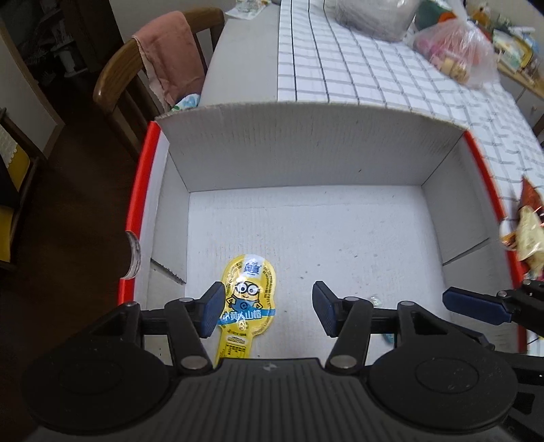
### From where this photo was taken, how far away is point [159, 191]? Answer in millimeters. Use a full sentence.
In camera coordinates, point [159, 191] has a depth of 165 millimeters.

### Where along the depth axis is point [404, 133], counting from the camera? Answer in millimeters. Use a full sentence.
The depth of point [404, 133] is 191 millimeters.

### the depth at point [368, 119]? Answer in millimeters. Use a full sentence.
Point [368, 119] has a depth from the camera of 181 millimeters.

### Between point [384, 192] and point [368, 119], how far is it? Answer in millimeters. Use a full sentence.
Between point [368, 119] and point [384, 192], the distance is 106 millimeters.

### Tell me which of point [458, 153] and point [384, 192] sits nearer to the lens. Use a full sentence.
Checking point [458, 153] against point [384, 192], the one with less depth is point [458, 153].

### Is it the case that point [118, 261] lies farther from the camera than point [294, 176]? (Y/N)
Y

